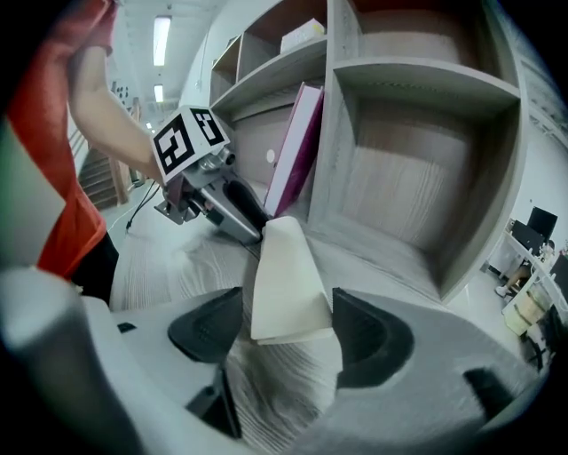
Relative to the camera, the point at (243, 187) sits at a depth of 21.4 centimeters.
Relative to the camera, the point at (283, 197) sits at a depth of 25.6 centimeters.
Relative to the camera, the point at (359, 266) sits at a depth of 17.5 centimeters.
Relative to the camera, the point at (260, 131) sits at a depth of 45.4 centimeters.
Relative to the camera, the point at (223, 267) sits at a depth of 15.5 centimeters.
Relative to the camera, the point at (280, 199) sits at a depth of 24.7 centimeters.
